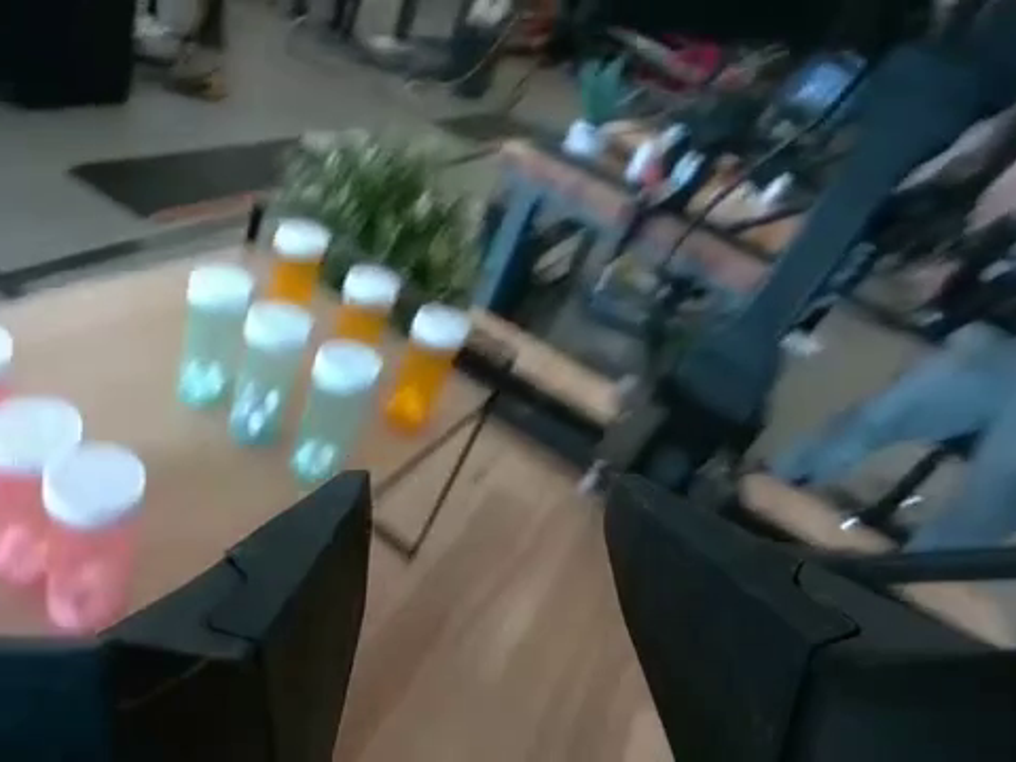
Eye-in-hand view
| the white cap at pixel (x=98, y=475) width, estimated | 3 cm |
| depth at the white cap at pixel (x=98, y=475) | 19 cm |
